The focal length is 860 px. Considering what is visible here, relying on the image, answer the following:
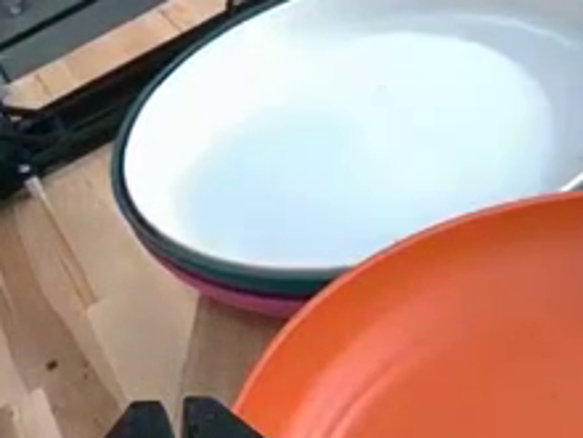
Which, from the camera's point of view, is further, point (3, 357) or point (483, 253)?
point (3, 357)

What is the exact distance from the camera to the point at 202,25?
0.801m

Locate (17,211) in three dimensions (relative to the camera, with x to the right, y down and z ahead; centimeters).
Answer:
(-22.0, -0.8, 66.8)

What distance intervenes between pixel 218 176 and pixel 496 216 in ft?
0.437

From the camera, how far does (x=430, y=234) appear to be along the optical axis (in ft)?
0.822

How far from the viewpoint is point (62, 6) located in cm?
301.7

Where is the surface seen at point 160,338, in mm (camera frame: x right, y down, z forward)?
(-82, 74, 530)

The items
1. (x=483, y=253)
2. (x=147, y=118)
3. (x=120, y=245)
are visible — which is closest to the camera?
(x=483, y=253)

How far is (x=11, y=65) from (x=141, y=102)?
264.7 centimetres

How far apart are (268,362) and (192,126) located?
0.570 ft

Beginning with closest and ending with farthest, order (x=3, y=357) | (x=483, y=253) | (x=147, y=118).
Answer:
(x=483, y=253)
(x=147, y=118)
(x=3, y=357)

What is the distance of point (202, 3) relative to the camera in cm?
84.1

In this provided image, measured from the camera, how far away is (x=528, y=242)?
255 millimetres

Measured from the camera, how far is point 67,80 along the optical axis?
31.87 inches

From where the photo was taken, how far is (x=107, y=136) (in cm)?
70.7

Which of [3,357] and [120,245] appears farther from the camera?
[120,245]

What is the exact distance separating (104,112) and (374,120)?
406 mm

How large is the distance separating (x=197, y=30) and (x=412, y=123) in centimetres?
47.3

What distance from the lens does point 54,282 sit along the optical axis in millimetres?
592

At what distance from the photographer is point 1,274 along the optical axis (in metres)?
0.615

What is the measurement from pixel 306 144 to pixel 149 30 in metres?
0.513

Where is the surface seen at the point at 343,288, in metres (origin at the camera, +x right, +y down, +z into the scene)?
(0.013, 0.019, 0.240)
